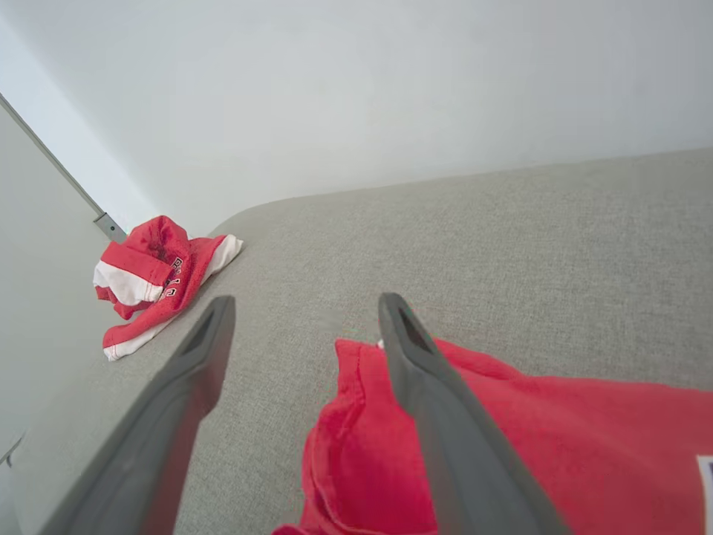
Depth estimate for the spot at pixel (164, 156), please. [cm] 87.1 centimetres
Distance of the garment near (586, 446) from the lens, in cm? 13.6 centimetres
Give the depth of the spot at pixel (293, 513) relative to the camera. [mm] 180 millimetres
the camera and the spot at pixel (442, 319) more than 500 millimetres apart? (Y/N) N
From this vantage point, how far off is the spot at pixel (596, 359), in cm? 18.3 centimetres
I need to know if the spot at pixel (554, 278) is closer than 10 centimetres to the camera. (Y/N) N
